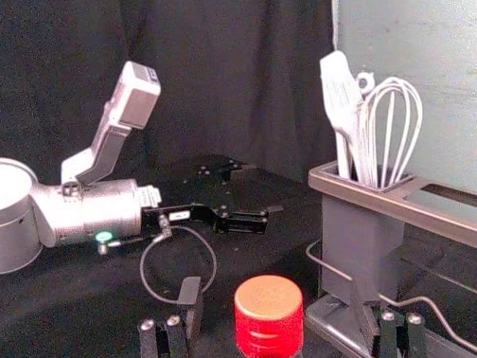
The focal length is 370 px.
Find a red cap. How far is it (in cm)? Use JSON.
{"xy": [270, 321], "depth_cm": 14.7}
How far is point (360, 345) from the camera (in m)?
0.327
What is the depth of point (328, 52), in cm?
91.5
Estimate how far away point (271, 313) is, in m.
0.149
